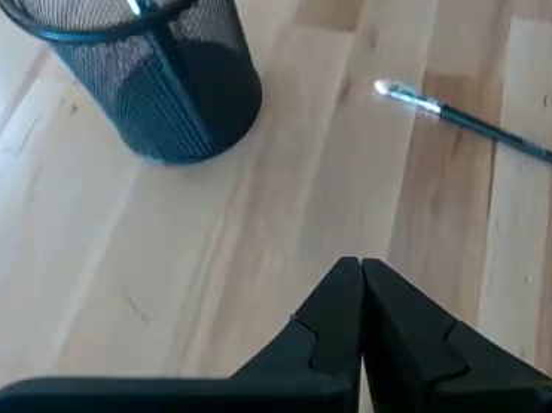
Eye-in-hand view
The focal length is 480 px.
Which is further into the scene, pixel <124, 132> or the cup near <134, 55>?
pixel <124, 132>

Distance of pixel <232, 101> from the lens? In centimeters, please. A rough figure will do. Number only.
24

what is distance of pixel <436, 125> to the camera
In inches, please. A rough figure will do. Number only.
10

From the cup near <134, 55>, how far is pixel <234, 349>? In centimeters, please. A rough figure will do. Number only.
13

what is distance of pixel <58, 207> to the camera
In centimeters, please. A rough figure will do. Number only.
26

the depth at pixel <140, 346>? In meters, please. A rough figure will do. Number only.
0.22

